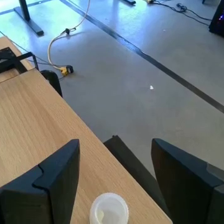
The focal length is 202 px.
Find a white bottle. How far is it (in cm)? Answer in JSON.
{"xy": [107, 208], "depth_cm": 16.5}
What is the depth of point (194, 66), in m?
2.00
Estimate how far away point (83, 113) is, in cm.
159.6
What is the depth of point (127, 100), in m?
1.69
